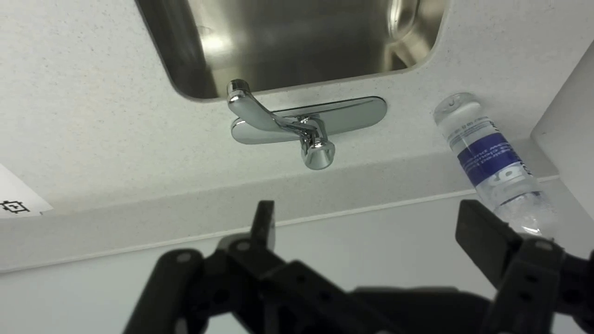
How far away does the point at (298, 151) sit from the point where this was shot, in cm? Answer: 61.7 centimeters
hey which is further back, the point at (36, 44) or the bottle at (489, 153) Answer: the bottle at (489, 153)
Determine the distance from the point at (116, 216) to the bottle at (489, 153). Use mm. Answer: 656 millimeters
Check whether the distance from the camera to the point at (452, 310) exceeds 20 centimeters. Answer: no
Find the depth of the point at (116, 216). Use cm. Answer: 64.3 centimeters
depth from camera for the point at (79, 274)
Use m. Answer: 0.594 meters
